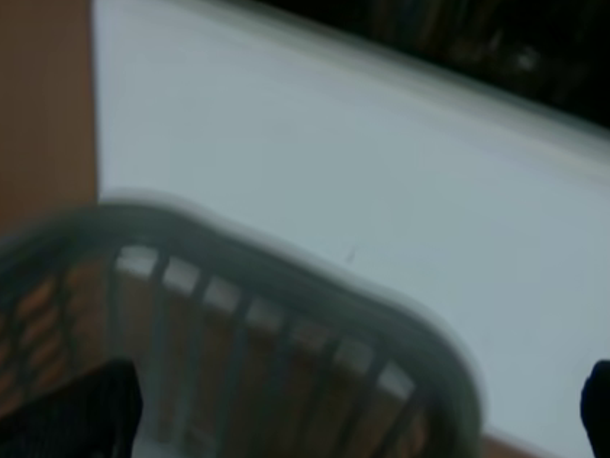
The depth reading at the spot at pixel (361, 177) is 478 millimeters.
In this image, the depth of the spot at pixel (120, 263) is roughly 354 millimeters.
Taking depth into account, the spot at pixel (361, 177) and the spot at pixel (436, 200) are 80 millimeters apart.
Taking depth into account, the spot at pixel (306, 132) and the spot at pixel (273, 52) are 82 millimeters apart.
